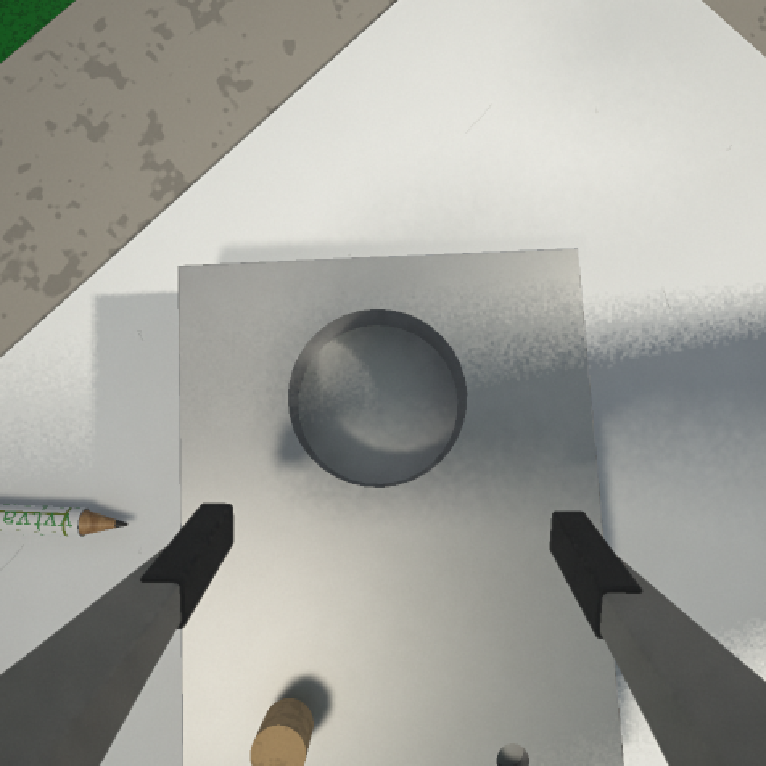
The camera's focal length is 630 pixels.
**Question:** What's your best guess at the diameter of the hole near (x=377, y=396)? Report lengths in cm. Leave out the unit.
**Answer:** 5

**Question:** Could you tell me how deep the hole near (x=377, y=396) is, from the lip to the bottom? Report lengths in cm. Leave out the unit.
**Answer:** 2

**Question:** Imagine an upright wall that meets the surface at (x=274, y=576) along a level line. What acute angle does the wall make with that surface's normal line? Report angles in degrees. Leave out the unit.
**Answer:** 0

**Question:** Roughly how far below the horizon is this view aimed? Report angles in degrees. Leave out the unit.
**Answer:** 83

